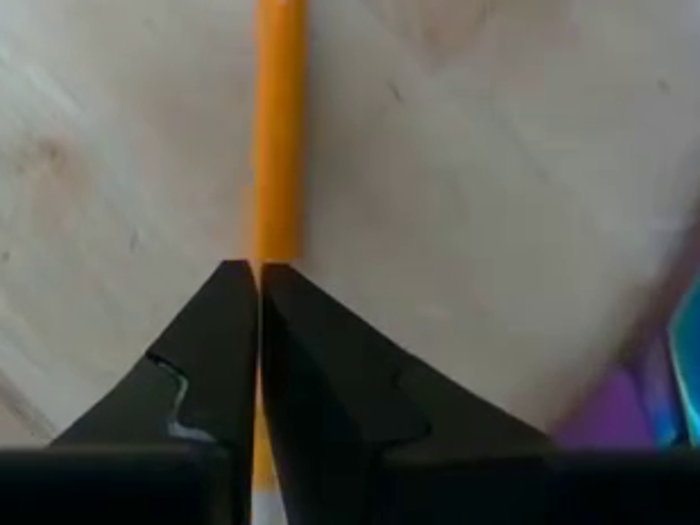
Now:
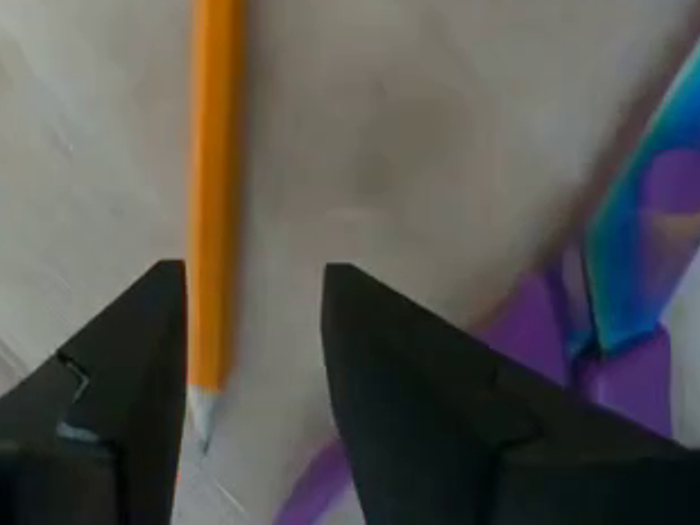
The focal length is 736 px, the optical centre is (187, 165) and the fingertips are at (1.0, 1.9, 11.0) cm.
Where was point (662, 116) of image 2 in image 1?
out of view
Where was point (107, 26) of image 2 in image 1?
[185, 127]
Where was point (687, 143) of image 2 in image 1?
out of view
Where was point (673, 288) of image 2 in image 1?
out of view
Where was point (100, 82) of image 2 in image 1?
[180, 185]
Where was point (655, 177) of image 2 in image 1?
out of view
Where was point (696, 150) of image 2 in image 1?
out of view
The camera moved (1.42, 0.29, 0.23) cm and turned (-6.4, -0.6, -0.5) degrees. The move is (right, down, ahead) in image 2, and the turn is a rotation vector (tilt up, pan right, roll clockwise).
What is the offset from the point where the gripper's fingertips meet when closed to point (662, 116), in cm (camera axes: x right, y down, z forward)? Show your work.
Match in image 1: out of view, so can't triangulate
Depth by eye ≈ 10.4 cm
Right of the camera = (x − centre x) × depth ÷ focal length = (662 − 187) × 10.4 ÷ 736 = 6.7 cm
Down from the camera = (y − centre y) × depth ÷ focal length = (116 − 165) × 10.4 ÷ 736 = -0.7 cm
From the fingertips = (right, down, depth) − fingertips = (6.7, -0.7, 10.4) − (1.0, 1.9, 11.0) = (5.7, -2.6, -0.6) cm
Between the fingers? no
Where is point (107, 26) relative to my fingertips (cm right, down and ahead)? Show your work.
Match in image 1: (185, 127)
Lens distortion: small
Without the rotation = (185, 127) rotated by (6.4, 0.6, 0.5) degrees = (193, 44)
Shift in x = 193 − 107 = 86 px
Pixels from centre = 193 − 187 = 6 px
Depth = (focal length × move right − pixels from centre × move ahead) ÷ shift = (736 × 1.42 − 6 × 0.23) ÷ 86 = (1045.12 − 1.38) ÷ 86 = 1043.74 ÷ 86 = 12.1 cm
Right of the camera = (x − centre x) × depth ÷ focal length = (107 − 187) × 12.1 ÷ 736 = -1.3 cm
Down from the camera = (y − centre y) × depth ÷ focal length = (26 − 165) × 12.1 ÷ 736 = -2.3 cm
From the fingertips = (right, down, depth) − fingertips = (-1.3, -2.3, 12.1) − (1.0, 1.9, 11.0) = (-2.3, -4.2, 1.1) cm
Between the fingers? no
